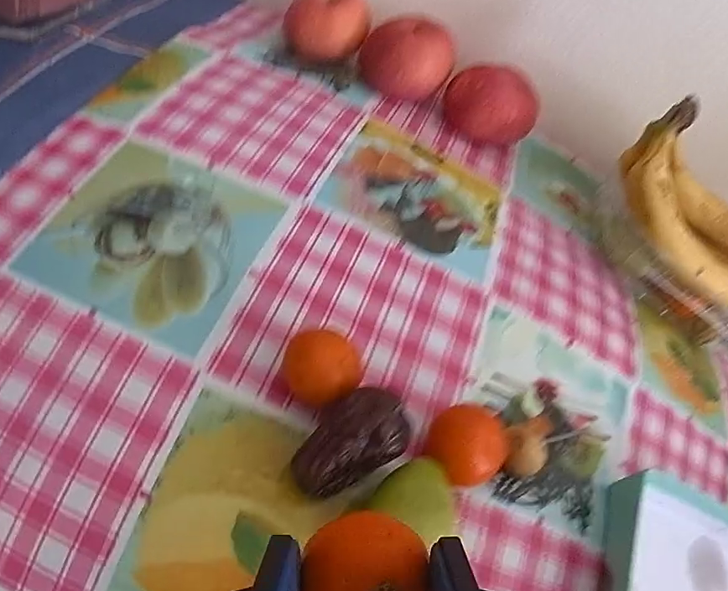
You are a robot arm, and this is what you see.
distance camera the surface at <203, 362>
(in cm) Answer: It's about 22.5 centimeters away.
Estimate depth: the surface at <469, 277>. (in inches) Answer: It's roughly 12.3 inches from the lens.
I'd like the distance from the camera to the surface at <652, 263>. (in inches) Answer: Depth: 13.8 inches.
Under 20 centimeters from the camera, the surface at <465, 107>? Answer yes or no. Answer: No.
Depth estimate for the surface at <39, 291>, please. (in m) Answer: Depth: 0.215 meters.
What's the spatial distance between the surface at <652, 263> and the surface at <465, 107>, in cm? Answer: Roughly 18.8 centimeters in a straight line.
